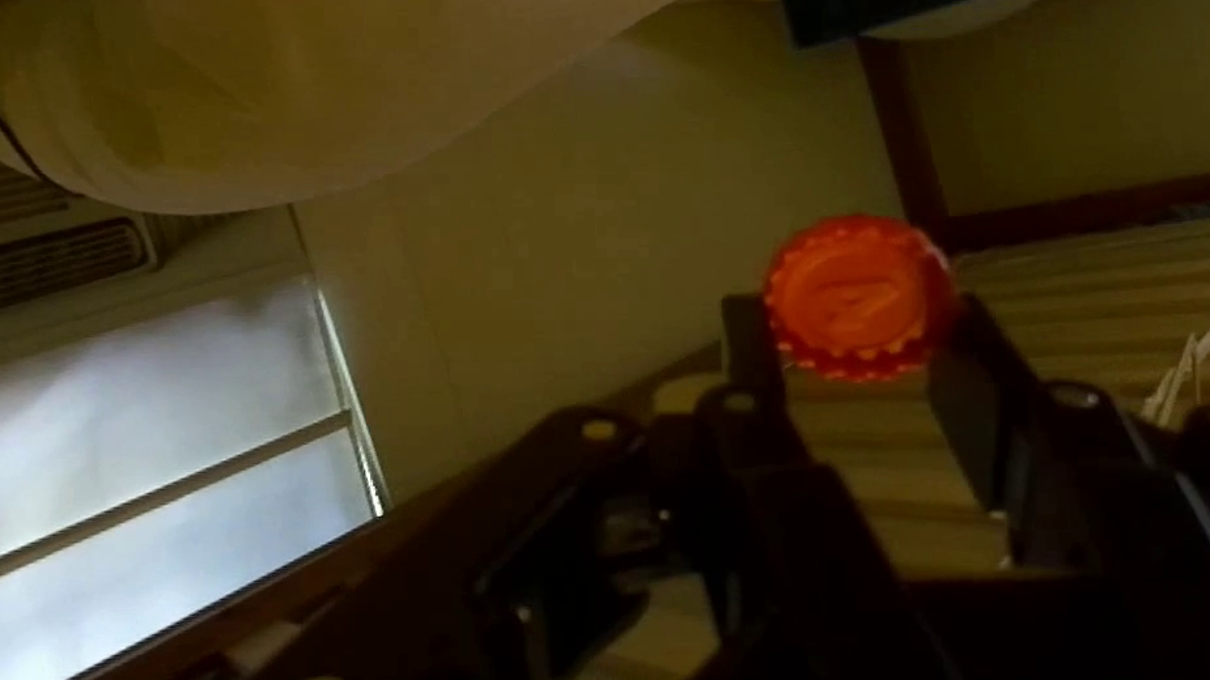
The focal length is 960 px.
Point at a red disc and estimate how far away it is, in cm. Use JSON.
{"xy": [856, 293], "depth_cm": 14.7}
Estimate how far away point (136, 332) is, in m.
1.131
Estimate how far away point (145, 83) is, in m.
0.484
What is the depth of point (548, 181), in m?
1.558
